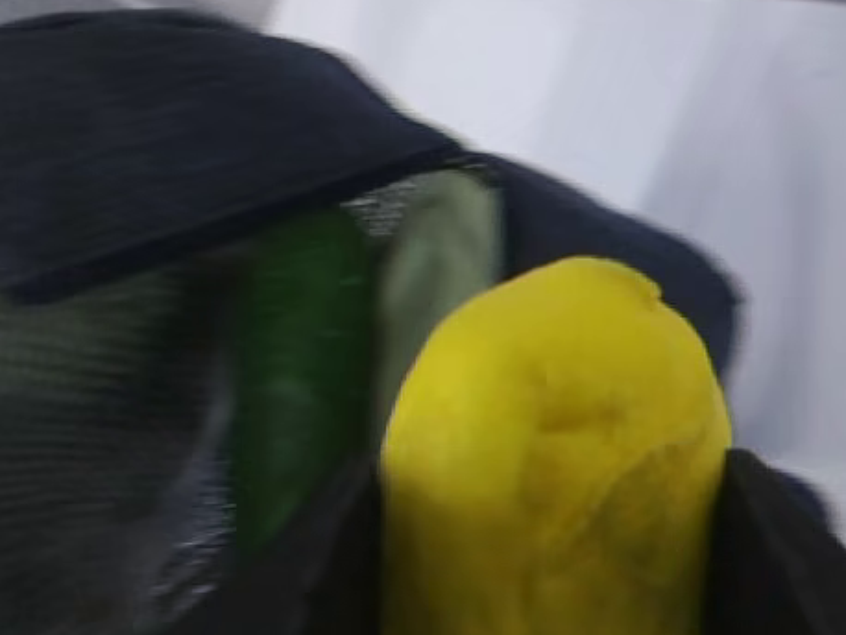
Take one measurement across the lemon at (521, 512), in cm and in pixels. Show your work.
Physical size ≈ 4.1 cm
Edges: (382, 491), (707, 542)
Apparent size = √((707 - 382)² + (542 - 491)²) = 329 px
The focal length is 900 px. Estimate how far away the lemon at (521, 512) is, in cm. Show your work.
Distance from the camera = focal length × physical size / apparent size = 900 × 4.1 / 329 = 11.2 cm
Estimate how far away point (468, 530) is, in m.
0.10
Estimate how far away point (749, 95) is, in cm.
39.2
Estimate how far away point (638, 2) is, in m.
0.44
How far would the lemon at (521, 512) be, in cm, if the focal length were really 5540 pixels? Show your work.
Distance from the camera = focal length × physical size / apparent size = 5540 × 4.1 / 329 = 69.0 cm
